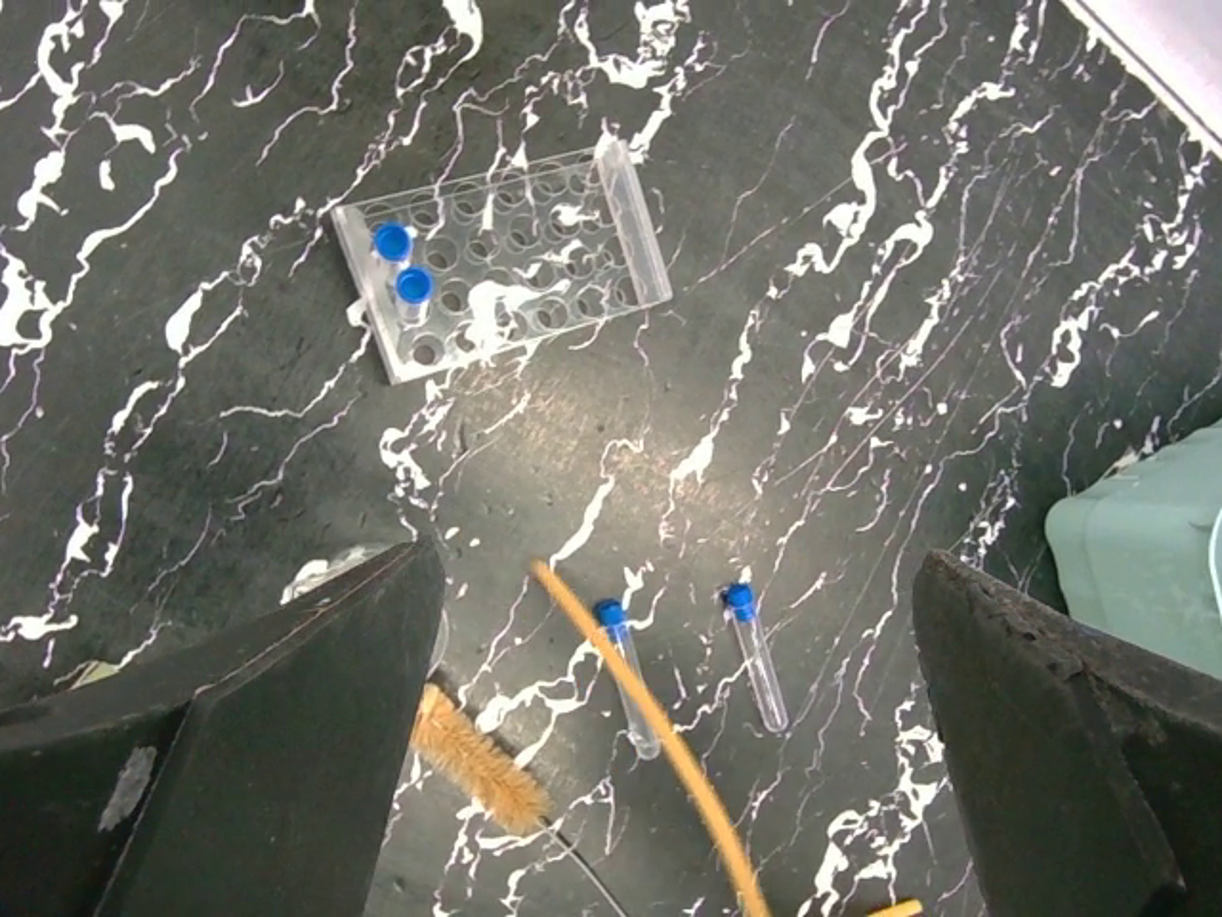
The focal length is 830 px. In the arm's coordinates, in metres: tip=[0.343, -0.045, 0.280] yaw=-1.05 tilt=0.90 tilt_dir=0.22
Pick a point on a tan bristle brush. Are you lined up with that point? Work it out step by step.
Tan bristle brush: at (453, 746)
Going straight down, the gripper lands at: (486, 489)
Offset right in the picture ≈ -0.017 m
Offset up in the picture ≈ -0.117 m
Picture right, in the arm's axes = (cos(yaw), sin(yaw)) = (cos(-1.05), sin(-1.05)) = (0.498, -0.867)
Picture up, in the arm's axes = (-sin(yaw), cos(yaw)) = (0.867, 0.498)
Move = offset right × picture right + offset up × picture up = -0.017 × (0.498, -0.867) + (-0.117) × (0.867, 0.498) = (-0.110, -0.044) m
New position = tip + move = (0.343, -0.045) + (-0.110, -0.044) = (0.233, -0.089) m
Distance to move = √((-0.110)² + (-0.044)²) = 0.118 m
Lined up (within 0.02 m)? 0.118 ≥ 0.02, so no
